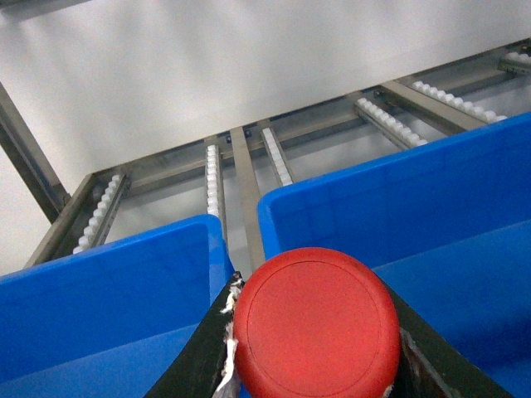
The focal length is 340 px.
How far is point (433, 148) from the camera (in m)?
0.362
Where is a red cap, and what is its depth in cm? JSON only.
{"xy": [316, 321], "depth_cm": 7.0}
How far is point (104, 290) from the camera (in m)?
0.393
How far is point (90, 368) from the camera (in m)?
0.437
